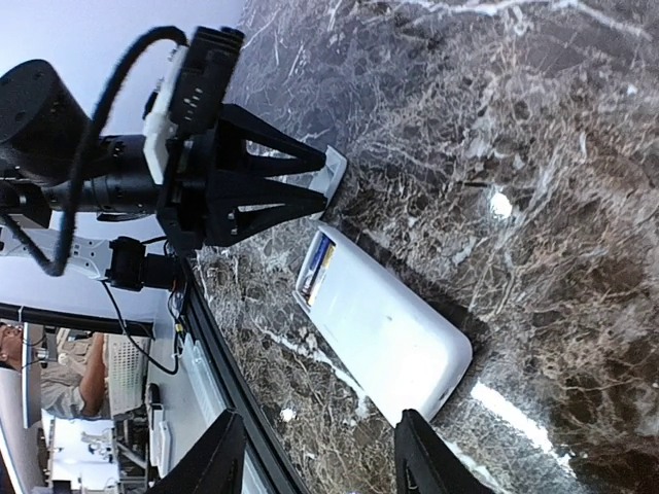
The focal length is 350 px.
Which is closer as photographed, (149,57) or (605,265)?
(605,265)

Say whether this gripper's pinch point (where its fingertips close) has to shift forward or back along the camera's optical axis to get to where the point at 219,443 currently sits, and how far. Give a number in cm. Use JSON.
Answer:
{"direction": "back", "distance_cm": 2.2}

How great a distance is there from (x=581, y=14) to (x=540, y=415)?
0.561ft

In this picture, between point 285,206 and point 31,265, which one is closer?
point 285,206

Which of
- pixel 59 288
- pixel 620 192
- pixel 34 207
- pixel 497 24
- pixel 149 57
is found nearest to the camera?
pixel 620 192

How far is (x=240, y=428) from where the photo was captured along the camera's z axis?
0.291 feet

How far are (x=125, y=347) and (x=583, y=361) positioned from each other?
100.8 cm

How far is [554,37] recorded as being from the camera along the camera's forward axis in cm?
11.6

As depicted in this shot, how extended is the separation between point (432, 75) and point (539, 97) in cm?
7.1

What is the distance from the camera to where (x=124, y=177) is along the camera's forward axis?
0.20m

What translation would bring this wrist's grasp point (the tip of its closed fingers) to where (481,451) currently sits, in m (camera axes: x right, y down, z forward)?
(0.069, 0.035, 0.029)

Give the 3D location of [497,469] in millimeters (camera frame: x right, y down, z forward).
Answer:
(74, 92, 114)

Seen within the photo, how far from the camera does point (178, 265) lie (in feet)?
1.95

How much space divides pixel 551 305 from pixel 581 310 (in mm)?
13

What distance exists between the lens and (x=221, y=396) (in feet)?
1.22

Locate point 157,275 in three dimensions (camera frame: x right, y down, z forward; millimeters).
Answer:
(-286, 48, 575)

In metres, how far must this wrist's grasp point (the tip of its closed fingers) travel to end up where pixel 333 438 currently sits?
0.13

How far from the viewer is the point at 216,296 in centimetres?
42.4

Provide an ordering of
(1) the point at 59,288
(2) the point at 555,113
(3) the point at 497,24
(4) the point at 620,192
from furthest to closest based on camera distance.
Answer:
(1) the point at 59,288, (3) the point at 497,24, (2) the point at 555,113, (4) the point at 620,192

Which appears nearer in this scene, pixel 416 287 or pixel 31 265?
pixel 416 287

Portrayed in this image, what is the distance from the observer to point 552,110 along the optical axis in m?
0.12

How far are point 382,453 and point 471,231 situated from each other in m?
0.13

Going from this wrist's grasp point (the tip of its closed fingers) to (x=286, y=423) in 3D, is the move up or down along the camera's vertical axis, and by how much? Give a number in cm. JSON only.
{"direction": "down", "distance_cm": 8.4}

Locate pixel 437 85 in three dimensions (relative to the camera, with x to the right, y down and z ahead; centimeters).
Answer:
(6.6, -9.1, 17.6)

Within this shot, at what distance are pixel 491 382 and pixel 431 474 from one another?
0.268ft

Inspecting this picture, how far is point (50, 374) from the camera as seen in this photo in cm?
102.6

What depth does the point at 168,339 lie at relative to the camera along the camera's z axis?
640 millimetres
